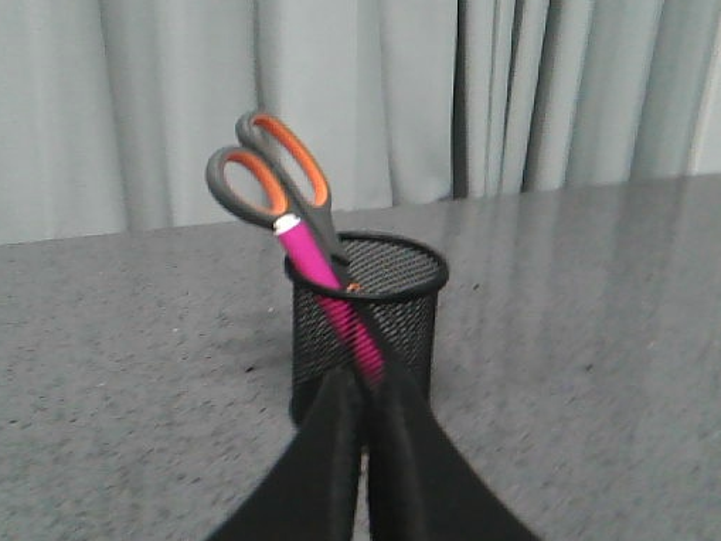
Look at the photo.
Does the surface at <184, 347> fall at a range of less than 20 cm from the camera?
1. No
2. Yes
1
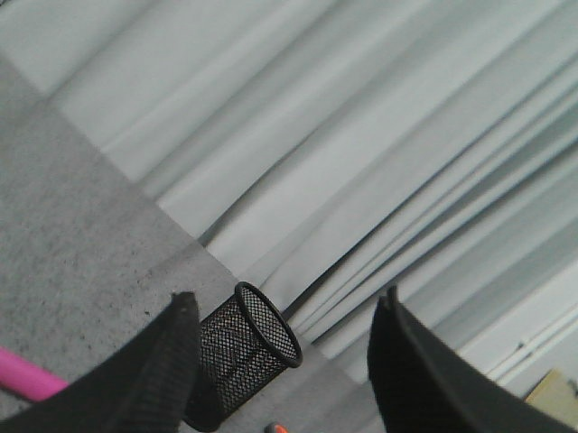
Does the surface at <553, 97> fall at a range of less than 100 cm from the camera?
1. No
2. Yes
2
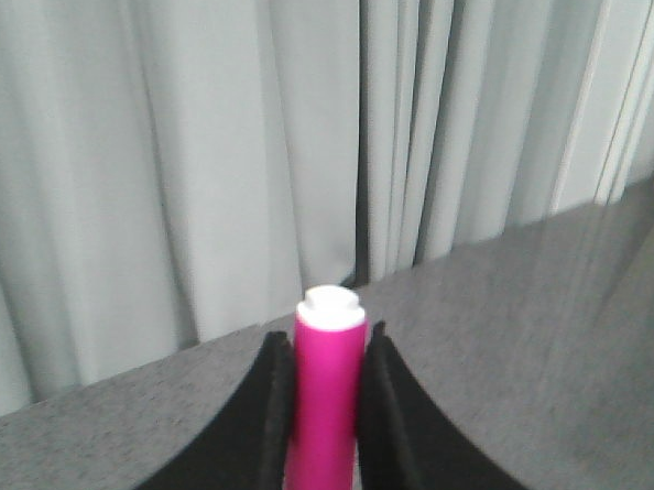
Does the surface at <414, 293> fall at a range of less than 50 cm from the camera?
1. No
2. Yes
1
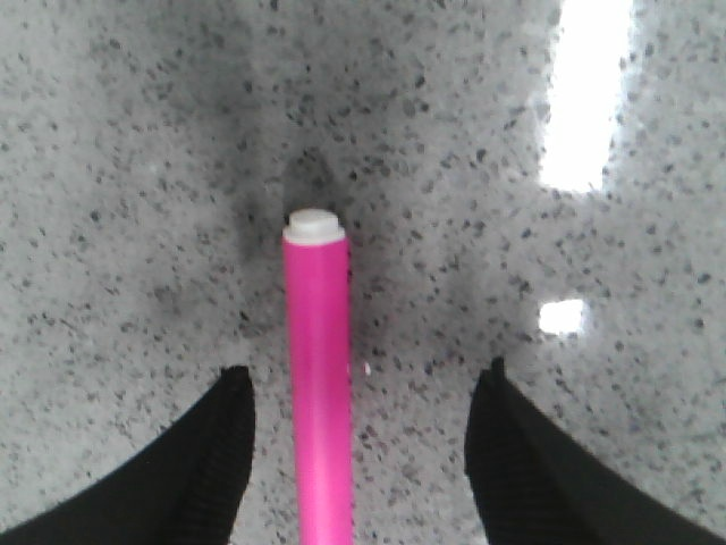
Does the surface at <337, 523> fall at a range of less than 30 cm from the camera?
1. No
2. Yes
2
